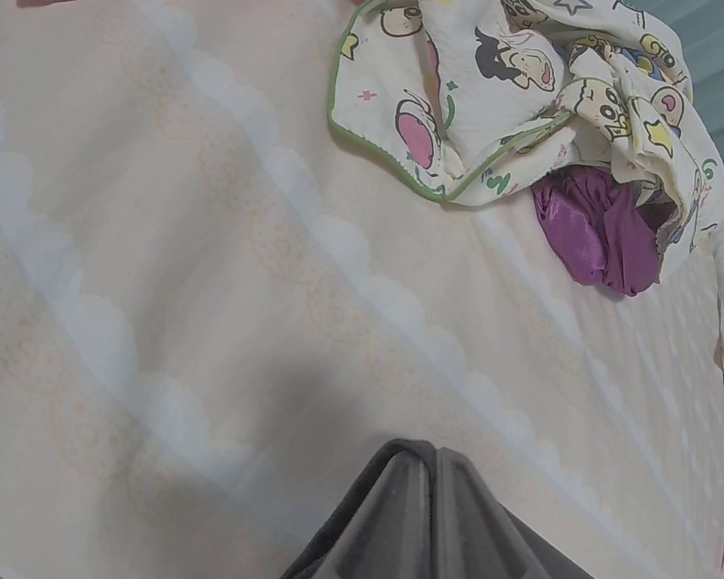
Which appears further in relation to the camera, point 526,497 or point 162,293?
point 526,497

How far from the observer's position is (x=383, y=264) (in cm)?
13.2

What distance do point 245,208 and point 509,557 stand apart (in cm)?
11.7

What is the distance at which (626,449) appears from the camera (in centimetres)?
18.8

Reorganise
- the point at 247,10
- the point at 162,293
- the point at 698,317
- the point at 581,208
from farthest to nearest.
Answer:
the point at 698,317 → the point at 581,208 → the point at 247,10 → the point at 162,293

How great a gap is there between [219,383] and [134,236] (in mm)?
49

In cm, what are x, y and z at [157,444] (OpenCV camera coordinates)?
(-5.8, 4.2, 8.5)

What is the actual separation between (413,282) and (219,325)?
74mm

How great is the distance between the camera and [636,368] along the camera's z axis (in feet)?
0.72

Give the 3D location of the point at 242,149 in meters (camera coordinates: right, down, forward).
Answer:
(-0.043, -0.048, 0.113)

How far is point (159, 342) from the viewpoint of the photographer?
91mm

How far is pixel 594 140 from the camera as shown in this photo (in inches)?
5.70

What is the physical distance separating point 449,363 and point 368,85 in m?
0.13

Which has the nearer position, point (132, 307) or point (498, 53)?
point (132, 307)

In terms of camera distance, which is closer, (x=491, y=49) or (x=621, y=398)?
(x=491, y=49)

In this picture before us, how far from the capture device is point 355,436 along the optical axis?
11.1 cm

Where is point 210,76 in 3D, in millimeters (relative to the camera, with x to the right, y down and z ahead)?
(-60, -78, 112)

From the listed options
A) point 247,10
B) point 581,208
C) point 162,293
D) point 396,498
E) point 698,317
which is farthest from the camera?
point 698,317

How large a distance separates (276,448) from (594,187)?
212mm

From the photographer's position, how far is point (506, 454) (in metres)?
0.14

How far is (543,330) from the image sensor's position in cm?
16.8

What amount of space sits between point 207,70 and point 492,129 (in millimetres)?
129

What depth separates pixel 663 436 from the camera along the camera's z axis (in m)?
0.23
